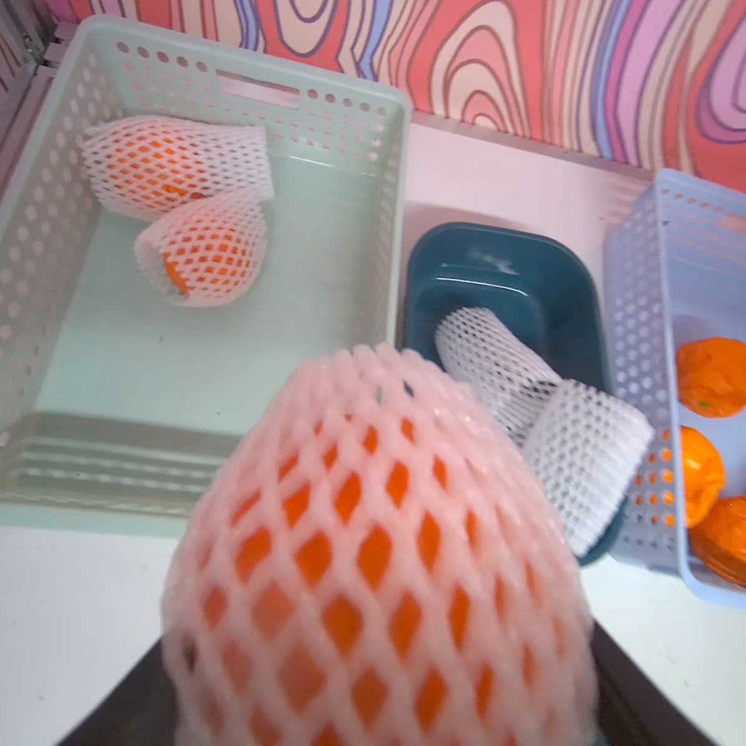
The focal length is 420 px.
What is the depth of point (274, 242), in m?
0.38
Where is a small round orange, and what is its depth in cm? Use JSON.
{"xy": [704, 475], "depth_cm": 33.0}
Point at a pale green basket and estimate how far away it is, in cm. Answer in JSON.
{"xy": [95, 395], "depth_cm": 31.1}
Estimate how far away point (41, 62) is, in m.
0.42
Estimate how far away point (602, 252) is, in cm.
45.2
